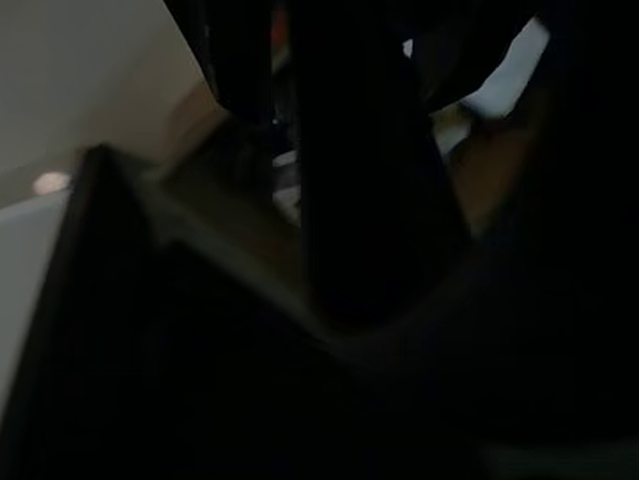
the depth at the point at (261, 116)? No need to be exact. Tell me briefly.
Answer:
Around 0.08 m.
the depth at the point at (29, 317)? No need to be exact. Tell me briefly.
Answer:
Around 0.62 m.
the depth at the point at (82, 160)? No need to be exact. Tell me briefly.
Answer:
Around 0.80 m.
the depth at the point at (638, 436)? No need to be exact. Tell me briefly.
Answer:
Around 0.05 m.
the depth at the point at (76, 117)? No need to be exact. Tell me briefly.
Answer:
Around 0.80 m.
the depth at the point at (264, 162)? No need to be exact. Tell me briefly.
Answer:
Around 0.76 m.
